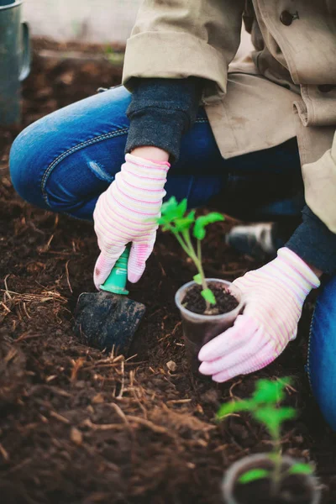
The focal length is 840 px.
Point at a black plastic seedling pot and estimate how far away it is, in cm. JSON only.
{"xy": [205, 322], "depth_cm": 89.5}
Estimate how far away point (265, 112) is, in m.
1.070
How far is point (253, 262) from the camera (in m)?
1.319
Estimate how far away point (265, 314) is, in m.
0.932
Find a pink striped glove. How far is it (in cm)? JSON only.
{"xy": [128, 216], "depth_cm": 99.6}
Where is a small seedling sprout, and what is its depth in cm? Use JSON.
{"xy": [272, 424], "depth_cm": 74.3}
